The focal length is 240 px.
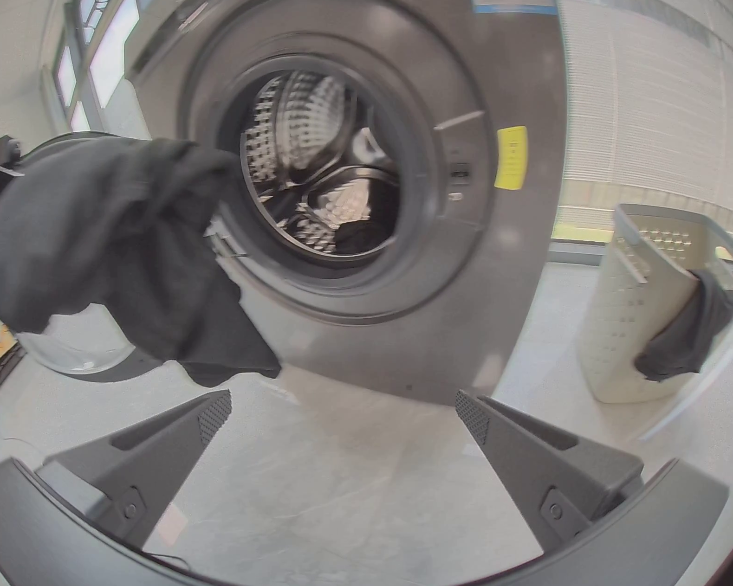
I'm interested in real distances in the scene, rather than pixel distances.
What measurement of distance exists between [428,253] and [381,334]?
173mm

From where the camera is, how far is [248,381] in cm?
62.0

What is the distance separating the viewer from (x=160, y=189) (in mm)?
125

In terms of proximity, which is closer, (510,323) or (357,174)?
(510,323)

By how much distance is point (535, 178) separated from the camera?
0.178 meters

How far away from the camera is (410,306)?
0.340 meters

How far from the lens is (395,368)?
17.73 inches

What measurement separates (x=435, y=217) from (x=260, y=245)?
294 mm

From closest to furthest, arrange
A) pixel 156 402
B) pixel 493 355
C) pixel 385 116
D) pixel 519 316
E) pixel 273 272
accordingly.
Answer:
pixel 385 116, pixel 519 316, pixel 493 355, pixel 273 272, pixel 156 402

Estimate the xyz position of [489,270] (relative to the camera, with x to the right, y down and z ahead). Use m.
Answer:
(0.137, -0.023, 0.255)

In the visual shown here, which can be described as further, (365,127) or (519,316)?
(365,127)

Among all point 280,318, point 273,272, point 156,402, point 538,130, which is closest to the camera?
point 538,130

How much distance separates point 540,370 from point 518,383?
0.232ft

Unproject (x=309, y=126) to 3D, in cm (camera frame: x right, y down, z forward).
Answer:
(-12.8, -39.6, 48.3)

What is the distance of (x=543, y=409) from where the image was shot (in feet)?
1.442

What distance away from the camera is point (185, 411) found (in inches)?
2.62

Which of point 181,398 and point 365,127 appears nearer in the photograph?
point 365,127

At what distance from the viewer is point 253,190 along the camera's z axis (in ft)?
1.268

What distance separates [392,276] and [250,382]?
0.541m

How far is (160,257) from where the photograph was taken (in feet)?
0.486

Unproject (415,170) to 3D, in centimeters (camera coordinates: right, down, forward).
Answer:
(5.0, -11.9, 21.8)

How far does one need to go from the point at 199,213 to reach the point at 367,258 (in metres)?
0.263

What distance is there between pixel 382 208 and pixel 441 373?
0.390 metres
